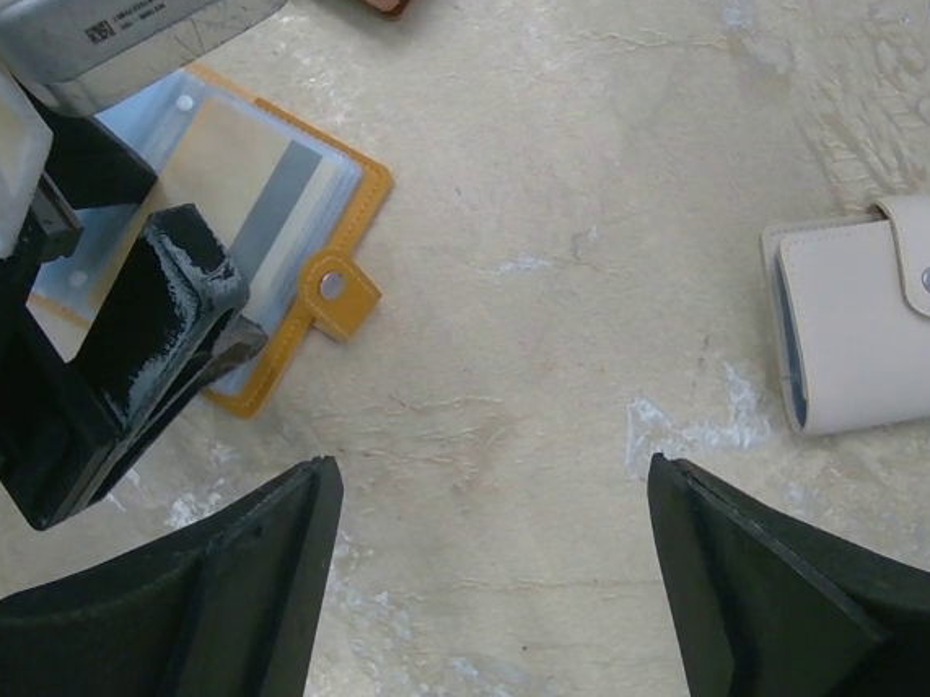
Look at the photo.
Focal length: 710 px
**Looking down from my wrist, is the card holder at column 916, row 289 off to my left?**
no

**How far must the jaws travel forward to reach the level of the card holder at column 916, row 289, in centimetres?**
About 10.4 cm.

